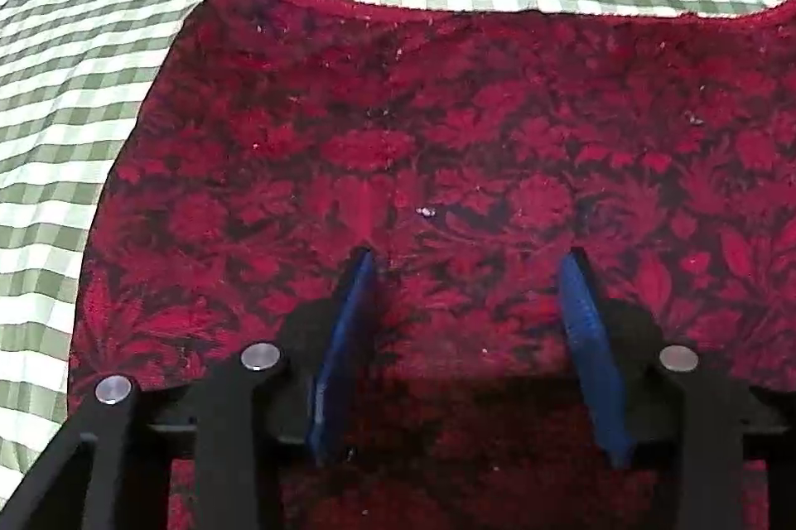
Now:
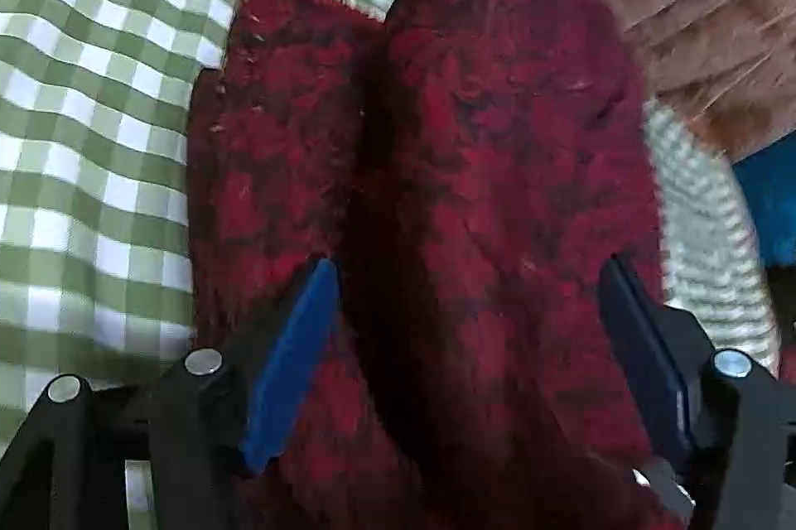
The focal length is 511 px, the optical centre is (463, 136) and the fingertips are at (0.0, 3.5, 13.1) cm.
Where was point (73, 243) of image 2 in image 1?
[54, 313]
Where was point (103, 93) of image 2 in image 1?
[76, 196]
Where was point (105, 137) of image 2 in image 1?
[75, 227]
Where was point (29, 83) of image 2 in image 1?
[27, 208]
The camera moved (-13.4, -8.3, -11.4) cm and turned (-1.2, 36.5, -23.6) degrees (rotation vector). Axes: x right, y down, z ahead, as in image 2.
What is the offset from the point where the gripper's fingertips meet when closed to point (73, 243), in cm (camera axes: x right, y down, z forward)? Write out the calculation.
Same point in image 1: (54, 313)
Lens distortion: too large to triangulate
Estimated depth ≈ 13.8 cm
Right of the camera ≈ -13.7 cm
Down from the camera ≈ 3.8 cm
Offset = (right, down, depth) - fingertips = (-13.7, 3.8, 13.8) - (0.0, 3.5, 13.1) = (-13.7, 0.3, 0.7) cm
Between the fingers? no
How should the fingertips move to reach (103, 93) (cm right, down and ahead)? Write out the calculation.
Same point in image 1: (76, 196)
Lens distortion: too large to triangulate
Estimated depth ≈ 17.5 cm
Right of the camera ≈ -15.1 cm
Down from the camera ≈ -1.8 cm
Offset = (right, down, depth) - fingertips = (-15.1, -1.8, 17.5) - (0.0, 3.5, 13.1) = (-15.1, -5.3, 4.4) cm
Between the fingers? no
